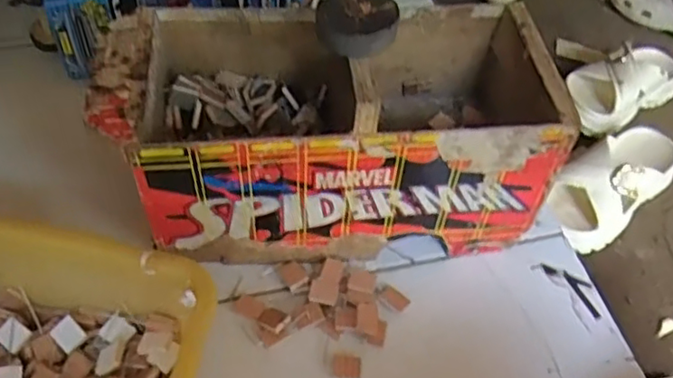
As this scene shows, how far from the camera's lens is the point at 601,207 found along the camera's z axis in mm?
737

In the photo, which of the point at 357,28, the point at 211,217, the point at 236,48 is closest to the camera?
the point at 357,28

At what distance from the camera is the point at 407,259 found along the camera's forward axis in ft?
1.988

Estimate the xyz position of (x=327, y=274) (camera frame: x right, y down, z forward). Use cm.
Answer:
(-0.9, 7.8, 57.1)

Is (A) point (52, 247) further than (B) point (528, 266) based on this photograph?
No

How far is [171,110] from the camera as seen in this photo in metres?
0.551

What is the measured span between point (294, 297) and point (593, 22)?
2.761ft

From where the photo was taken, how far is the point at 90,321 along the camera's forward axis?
48.9 centimetres

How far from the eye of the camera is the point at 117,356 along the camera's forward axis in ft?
1.511

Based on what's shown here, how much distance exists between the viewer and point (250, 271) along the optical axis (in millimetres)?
584

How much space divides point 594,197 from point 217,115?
45.0 cm

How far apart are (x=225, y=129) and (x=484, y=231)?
0.255 meters

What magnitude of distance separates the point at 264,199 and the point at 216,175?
47mm

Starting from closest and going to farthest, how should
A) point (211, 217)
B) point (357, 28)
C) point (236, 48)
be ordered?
1. point (357, 28)
2. point (211, 217)
3. point (236, 48)

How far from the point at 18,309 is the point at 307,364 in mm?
237

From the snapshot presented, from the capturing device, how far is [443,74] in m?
0.632

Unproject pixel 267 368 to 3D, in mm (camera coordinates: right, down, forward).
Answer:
(-59, 152, 530)

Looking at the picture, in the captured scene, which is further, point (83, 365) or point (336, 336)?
point (336, 336)

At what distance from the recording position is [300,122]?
58.5 cm

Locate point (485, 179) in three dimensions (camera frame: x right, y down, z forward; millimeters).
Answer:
(123, -8, 521)

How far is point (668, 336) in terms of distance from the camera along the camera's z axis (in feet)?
2.307

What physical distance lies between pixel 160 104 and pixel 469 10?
289mm

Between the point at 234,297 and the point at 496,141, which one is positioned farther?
the point at 234,297
